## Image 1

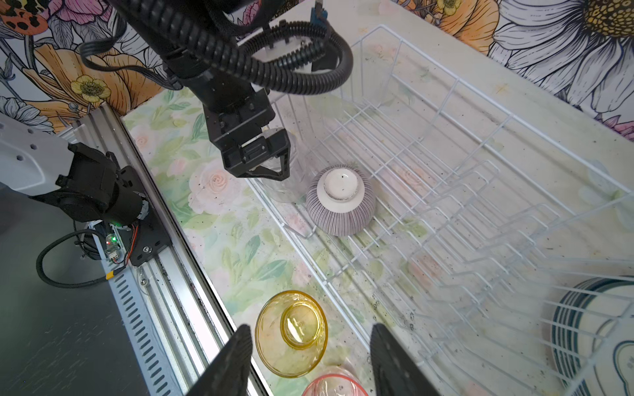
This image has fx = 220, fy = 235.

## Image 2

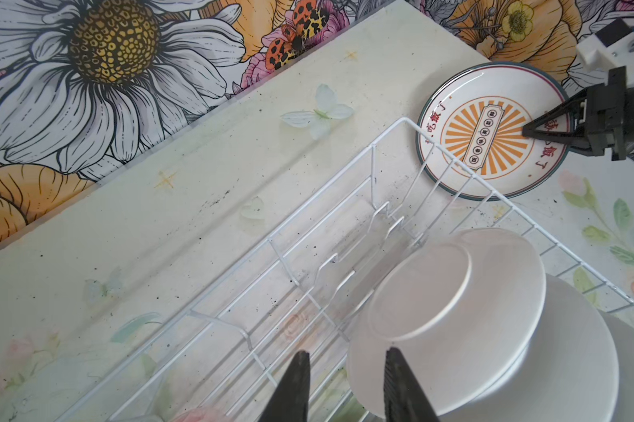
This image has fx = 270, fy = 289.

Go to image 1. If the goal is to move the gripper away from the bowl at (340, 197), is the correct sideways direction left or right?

left

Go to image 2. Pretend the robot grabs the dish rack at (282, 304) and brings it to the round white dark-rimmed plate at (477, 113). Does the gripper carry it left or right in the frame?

right

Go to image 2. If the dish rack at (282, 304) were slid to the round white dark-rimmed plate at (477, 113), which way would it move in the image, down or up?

up

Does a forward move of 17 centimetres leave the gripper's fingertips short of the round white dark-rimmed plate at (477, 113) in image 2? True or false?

true

